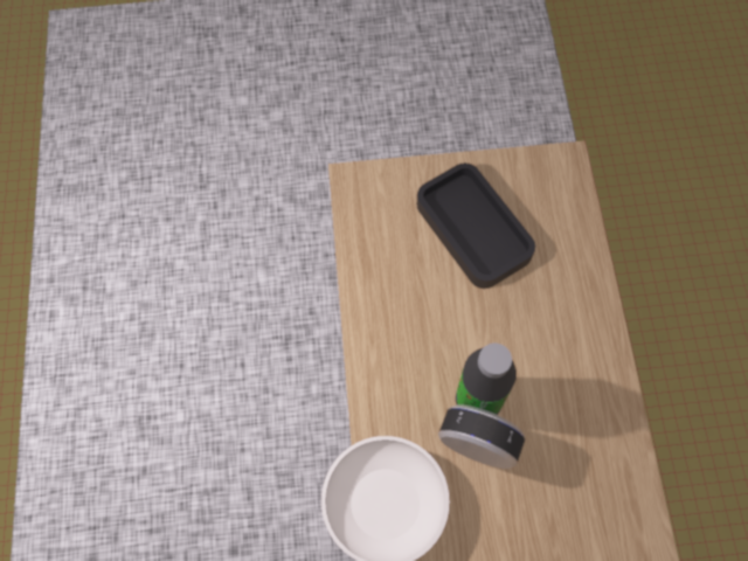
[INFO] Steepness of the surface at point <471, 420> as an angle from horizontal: 22°
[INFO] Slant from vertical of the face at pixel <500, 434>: 68°
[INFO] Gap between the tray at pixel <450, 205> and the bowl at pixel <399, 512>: 204 mm
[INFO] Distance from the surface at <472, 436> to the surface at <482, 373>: 70 mm
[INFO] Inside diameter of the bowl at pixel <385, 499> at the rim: 121 mm
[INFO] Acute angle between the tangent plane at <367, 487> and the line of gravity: 90°
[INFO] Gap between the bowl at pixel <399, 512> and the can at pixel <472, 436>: 19 mm
